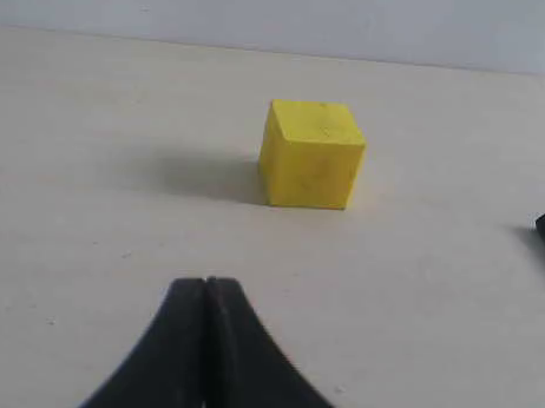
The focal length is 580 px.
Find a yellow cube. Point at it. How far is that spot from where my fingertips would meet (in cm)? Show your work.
Where the fingertips would meet: at (212, 321), depth ≈ 12.0 cm
Yellow cube: at (312, 155), depth ≈ 40.0 cm
Ahead = object depth - fingertip depth = 40.0 - 12.0 = 28.0 cm
Right of the fingertips ≈ 7.3 cm
Down from the fingertips ≈ -4.0 cm
Total distance = √(ahead² + right² + down²) = √(28.0² + 7.3² + (-4.0)²) = 29.2 cm
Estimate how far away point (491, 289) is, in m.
0.376
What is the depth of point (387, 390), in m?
0.307
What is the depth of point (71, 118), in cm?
50.4
